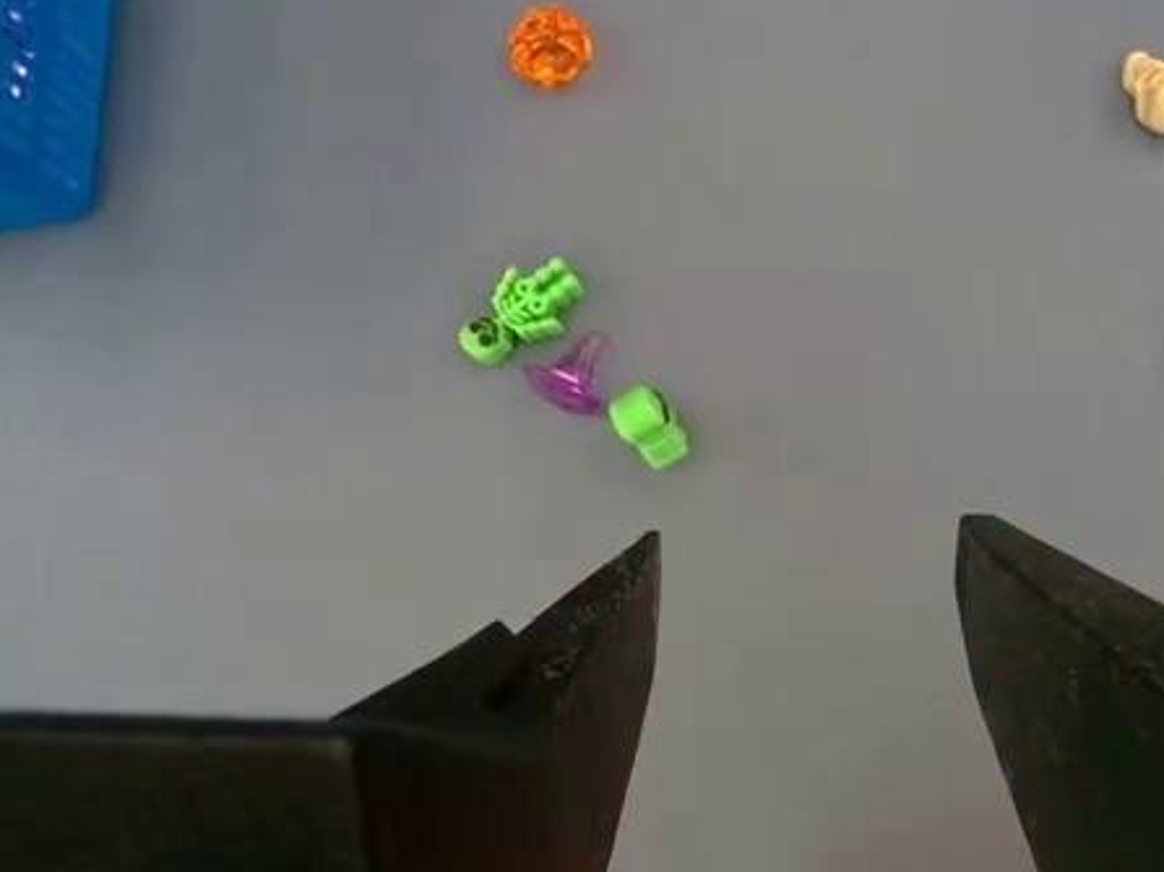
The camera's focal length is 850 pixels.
the orange pumpkin physical width:
0.9 in.
